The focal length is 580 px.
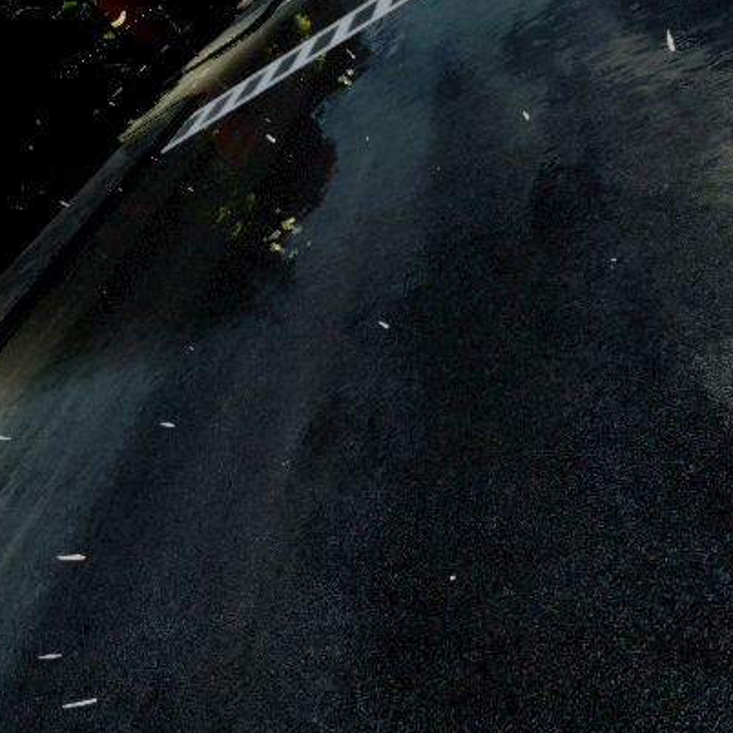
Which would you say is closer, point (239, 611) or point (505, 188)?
point (239, 611)

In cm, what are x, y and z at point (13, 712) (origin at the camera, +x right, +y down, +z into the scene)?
(-275, 269, 514)

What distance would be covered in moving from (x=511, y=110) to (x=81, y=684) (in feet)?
23.5

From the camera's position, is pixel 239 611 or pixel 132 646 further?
pixel 132 646

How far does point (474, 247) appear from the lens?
18.1 ft

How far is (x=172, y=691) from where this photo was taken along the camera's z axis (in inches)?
169

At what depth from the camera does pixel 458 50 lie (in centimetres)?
945

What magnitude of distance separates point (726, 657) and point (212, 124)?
17.8 m

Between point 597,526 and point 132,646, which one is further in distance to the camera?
point 132,646

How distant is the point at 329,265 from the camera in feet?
23.0

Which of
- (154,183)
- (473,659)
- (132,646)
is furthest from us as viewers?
(154,183)

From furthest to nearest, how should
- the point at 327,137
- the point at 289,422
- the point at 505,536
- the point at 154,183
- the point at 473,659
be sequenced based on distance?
the point at 154,183 → the point at 327,137 → the point at 289,422 → the point at 505,536 → the point at 473,659

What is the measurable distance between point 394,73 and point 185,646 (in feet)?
32.2

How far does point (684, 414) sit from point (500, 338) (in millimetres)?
1569

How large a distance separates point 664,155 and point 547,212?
3.59ft

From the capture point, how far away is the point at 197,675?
4246 mm

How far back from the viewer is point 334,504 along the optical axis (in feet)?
14.7

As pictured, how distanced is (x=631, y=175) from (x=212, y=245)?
277 inches

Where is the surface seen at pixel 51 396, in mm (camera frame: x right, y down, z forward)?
(-4738, 401, 9398)

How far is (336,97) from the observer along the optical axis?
1167cm

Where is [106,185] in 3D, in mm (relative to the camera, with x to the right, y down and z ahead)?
(-7960, -5684, 18301)

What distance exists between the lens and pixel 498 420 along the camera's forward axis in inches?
160

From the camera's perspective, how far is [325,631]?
12.6 ft
